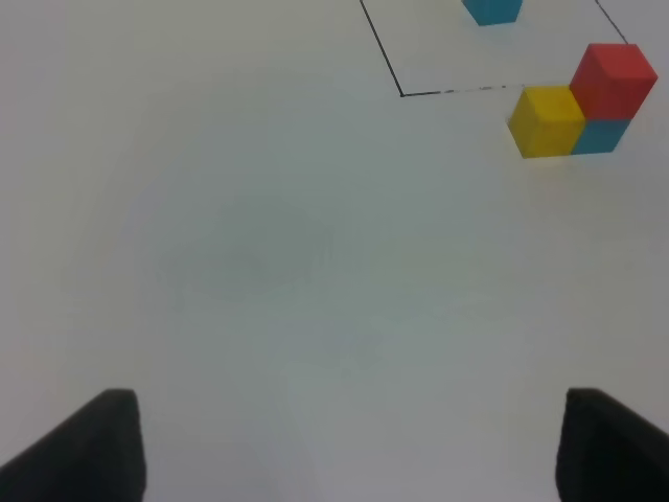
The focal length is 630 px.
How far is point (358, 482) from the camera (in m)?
0.345
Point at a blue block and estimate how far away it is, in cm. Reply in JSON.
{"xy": [600, 136], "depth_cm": 49.9}
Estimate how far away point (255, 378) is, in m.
0.377
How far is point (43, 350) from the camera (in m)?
0.377
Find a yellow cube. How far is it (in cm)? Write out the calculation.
Location: (547, 124)
Edges: (509, 123), (585, 120)
Apparent size = sqrt((585 - 509)^2 + (123 - 120)^2) = 76 px
Physical size: about 5.8 cm
Depth = focal length * physical size / apparent size = 630 * 5.8 / 76 = 48.1 cm
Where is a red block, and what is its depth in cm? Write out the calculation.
Location: (614, 78)
Edges: (613, 44), (613, 118)
Apparent size = 118 - 44 = 74 px
Physical size: about 5.4 cm
Depth = focal length * physical size / apparent size = 630 * 5.4 / 74 = 46.0 cm
